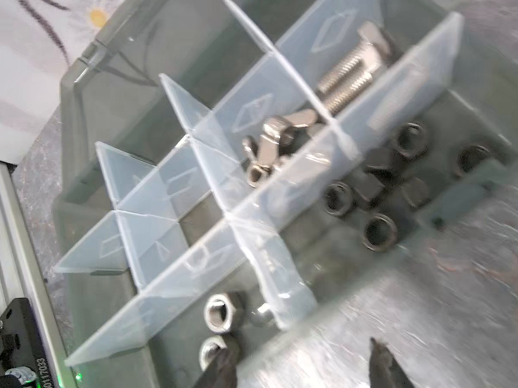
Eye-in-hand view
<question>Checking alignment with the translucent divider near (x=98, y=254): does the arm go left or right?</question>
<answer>Left, I think.</answer>
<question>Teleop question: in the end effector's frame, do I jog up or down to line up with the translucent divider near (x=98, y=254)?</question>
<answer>Move down.</answer>
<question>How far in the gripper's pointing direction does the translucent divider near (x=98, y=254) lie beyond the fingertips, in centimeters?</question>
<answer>12.4 centimeters.</answer>
